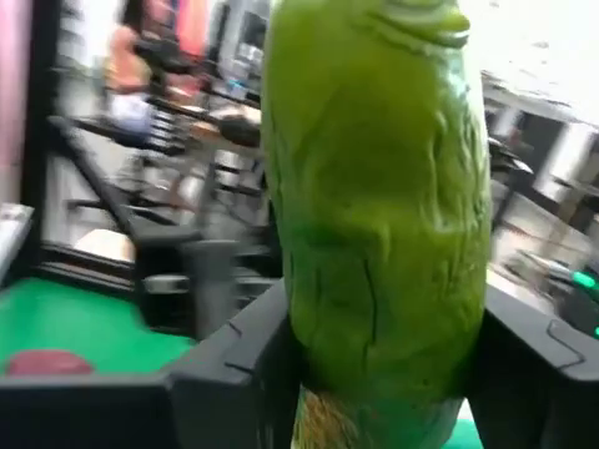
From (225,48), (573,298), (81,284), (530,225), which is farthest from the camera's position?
(530,225)

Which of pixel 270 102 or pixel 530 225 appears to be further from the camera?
pixel 530 225

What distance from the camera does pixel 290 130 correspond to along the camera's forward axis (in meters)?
0.066

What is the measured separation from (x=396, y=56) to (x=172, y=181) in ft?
9.172

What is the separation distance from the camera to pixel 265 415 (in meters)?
0.070

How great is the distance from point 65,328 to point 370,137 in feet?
1.977

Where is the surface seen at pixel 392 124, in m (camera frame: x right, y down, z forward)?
(0.014, -0.016, 0.062)

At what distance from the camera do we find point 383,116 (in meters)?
0.061

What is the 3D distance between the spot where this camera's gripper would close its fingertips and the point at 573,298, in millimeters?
3944

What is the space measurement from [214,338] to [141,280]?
183mm

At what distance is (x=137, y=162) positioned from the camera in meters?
2.879

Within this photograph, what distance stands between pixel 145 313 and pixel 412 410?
0.656 feet

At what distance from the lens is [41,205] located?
573 millimetres

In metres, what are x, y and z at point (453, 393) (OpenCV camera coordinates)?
(0.031, 0.034, 0.079)

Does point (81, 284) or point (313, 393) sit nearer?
point (313, 393)

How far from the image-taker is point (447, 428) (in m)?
0.086

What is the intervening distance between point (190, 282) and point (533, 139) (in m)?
5.081

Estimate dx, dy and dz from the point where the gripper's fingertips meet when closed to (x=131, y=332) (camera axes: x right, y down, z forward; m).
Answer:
(-0.252, 0.133, 0.473)

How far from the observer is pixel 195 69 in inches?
95.27

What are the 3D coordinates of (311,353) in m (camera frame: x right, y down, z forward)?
(0.002, 0.025, 0.077)

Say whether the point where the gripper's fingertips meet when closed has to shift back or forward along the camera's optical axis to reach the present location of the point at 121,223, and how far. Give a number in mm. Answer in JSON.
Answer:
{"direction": "forward", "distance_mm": 484}

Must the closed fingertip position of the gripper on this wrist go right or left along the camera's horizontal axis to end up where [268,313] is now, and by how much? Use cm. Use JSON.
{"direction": "left", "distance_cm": 2.4}

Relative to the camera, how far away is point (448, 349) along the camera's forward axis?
73mm

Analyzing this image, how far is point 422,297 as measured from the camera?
0.068 metres

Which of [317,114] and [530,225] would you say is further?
[530,225]

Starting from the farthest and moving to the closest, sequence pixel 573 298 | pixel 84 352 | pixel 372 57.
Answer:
pixel 573 298 → pixel 84 352 → pixel 372 57

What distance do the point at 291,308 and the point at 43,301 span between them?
0.629 meters
